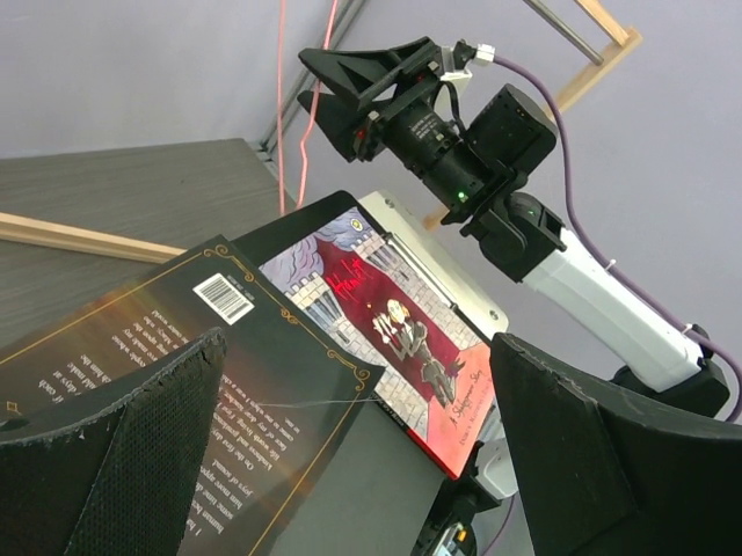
Left or right of the gripper: the book at x=341, y=272?
left
What distance along the pointing axis separates the jaws from the book at x=341, y=272? I need it in centimeters. Leave out the unit.
14.9
